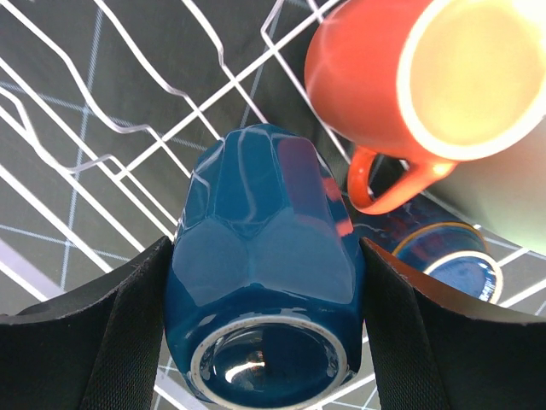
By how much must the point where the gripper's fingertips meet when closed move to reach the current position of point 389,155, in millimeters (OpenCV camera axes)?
(55, -41, 1)

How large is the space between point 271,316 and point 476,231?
143mm

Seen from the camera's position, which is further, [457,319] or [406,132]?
[406,132]

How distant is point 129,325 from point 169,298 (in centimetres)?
1.3

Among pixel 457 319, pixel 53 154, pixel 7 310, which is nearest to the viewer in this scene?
pixel 457 319

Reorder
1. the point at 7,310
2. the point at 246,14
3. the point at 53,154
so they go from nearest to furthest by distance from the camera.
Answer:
1. the point at 246,14
2. the point at 53,154
3. the point at 7,310

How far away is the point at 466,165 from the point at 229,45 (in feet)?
0.521

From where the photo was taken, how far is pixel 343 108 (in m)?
0.154

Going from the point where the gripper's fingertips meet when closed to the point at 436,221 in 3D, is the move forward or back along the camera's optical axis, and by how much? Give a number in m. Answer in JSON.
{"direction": "forward", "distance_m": 0.030}

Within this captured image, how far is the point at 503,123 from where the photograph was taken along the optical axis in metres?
0.114

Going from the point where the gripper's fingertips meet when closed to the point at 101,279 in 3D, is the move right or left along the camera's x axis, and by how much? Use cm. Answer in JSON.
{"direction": "left", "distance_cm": 4.8}

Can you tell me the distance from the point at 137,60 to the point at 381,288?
203mm

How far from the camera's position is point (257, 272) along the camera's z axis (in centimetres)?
9.2

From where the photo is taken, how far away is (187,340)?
92mm

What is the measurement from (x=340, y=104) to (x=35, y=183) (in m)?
0.227

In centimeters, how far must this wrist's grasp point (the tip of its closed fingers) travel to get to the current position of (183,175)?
12.3

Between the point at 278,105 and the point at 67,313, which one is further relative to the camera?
the point at 278,105

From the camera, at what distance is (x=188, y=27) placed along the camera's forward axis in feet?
0.689

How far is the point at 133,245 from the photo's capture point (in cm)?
26.7

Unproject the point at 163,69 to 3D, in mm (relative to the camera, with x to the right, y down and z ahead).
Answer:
(-73, -90, 219)

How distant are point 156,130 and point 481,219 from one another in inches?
8.28

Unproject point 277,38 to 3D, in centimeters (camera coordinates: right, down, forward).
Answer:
(0.2, -10.8, 21.5)

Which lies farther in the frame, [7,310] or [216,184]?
[7,310]

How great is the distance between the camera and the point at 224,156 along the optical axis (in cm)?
13.6

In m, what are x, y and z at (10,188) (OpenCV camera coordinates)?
(-0.195, -0.014, 0.245)

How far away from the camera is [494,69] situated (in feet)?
0.356

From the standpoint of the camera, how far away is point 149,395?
0.113 metres
